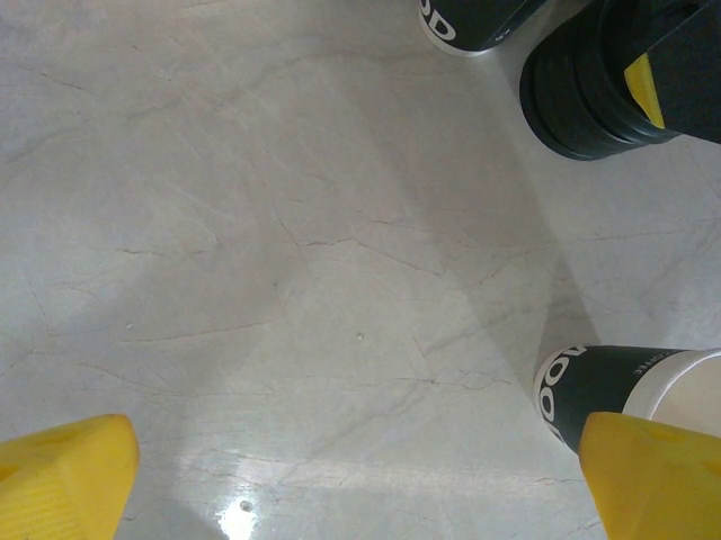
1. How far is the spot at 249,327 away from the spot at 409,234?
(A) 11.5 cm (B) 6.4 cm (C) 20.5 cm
A
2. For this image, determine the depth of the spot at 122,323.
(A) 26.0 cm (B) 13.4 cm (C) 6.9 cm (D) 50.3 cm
A
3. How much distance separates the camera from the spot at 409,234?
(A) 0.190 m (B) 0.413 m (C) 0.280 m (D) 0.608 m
C
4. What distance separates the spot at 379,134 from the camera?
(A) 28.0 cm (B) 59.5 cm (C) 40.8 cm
A
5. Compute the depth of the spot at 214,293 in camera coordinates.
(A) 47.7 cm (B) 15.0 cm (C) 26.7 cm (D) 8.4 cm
C
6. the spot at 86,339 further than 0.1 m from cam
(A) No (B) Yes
B
